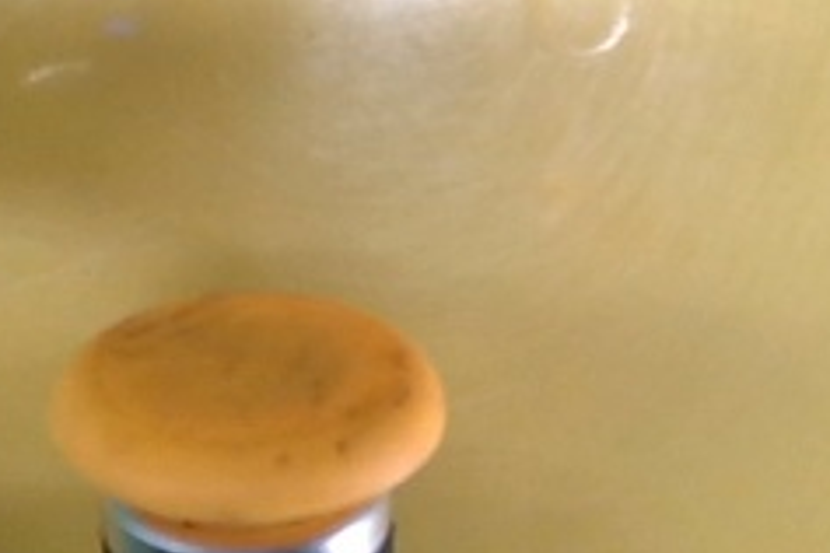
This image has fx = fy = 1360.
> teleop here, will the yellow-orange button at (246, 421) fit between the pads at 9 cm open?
Yep
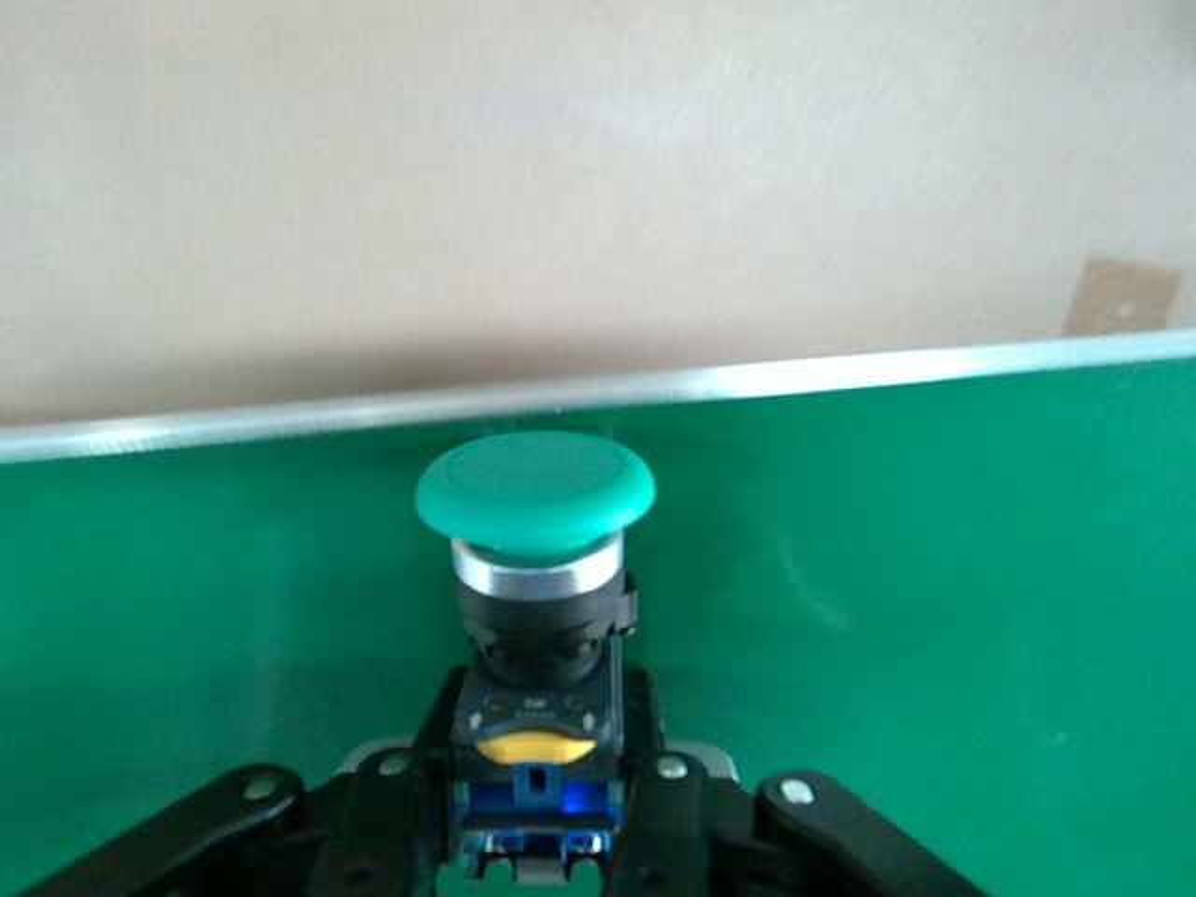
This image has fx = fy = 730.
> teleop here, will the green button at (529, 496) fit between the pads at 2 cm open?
Nope
